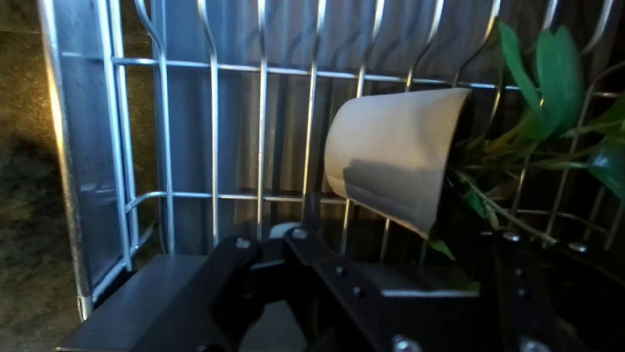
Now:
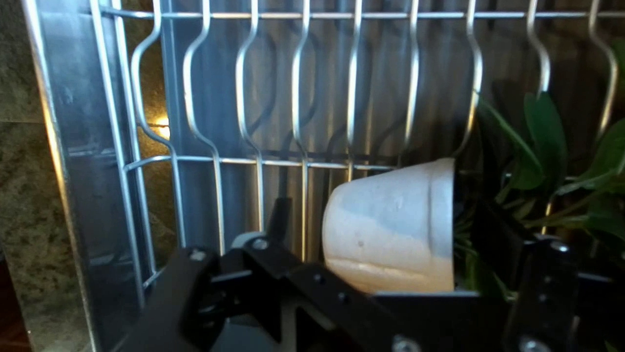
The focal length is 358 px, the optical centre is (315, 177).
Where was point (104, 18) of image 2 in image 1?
out of view
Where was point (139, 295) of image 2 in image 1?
[121, 218]
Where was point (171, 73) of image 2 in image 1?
out of view
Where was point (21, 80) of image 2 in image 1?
out of view
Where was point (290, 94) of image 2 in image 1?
out of view
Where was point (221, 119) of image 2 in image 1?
[216, 22]
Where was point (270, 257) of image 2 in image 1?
on the gripper
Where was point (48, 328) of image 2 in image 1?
out of view
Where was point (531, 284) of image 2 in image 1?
on the gripper
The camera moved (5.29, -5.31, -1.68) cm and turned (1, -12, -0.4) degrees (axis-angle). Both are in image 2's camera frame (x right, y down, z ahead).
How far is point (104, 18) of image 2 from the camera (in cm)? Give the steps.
Same point in image 1: out of view, so can't triangulate
Depth ≈ 20.2 cm
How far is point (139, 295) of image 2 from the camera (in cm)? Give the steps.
Same point in image 1: (121, 218)
Lens distortion: small
Corrected for the turn = (121, 218) rotated by (-1, 12, 0.4) degrees = (209, 220)
Disparity in y = 220 − 295 = -75 px
Pixels from centre = 220 − 177 = 43 px
Depth = (focal length × move down − pixels from centre × move ahead) ÷ disparity = (358 × (-5.31) − 43 × (-1.68)) ÷ (-75) = (-1900.98 − (-72.24)) ÷ (-75) = -1828.74 ÷ (-75) = 24.4 cm
